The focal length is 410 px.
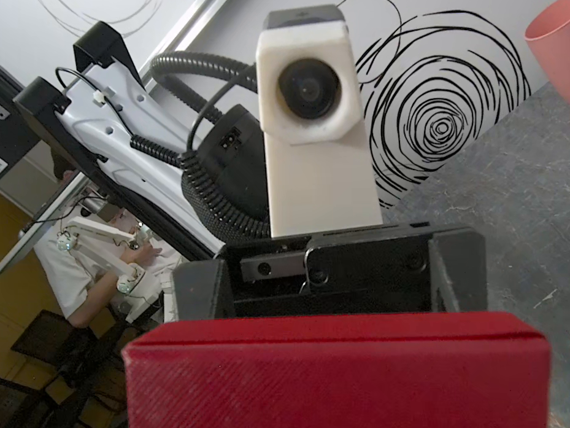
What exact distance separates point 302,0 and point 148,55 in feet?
0.81

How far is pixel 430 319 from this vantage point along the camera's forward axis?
0.08 metres

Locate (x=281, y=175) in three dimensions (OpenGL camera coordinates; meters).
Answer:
(0.000, 0.014, -0.174)

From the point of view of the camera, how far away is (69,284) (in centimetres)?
144.1

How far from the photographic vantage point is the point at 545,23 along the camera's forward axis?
1.573 ft

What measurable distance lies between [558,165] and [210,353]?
0.49 meters

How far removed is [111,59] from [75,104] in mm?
46

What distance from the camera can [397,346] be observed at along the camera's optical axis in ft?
0.24

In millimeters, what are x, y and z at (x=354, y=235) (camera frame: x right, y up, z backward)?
(30, -9, -170)

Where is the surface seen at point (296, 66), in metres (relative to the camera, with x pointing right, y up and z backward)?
(0.005, 0.045, -0.144)

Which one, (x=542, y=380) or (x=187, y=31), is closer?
(x=542, y=380)

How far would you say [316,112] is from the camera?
15.1cm

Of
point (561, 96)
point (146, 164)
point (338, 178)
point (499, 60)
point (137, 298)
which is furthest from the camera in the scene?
point (137, 298)

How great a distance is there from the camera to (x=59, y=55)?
69.3cm

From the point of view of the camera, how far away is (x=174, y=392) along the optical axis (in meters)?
0.08

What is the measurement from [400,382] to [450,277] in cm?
7.1

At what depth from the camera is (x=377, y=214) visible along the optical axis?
0.18 m

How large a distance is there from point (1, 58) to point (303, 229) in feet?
2.32

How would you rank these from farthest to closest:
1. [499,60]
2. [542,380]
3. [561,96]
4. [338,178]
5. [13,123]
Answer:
[13,123] → [499,60] → [561,96] → [338,178] → [542,380]

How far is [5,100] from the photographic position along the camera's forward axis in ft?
2.31

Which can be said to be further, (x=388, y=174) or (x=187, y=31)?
(x=388, y=174)

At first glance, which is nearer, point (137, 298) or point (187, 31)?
point (187, 31)
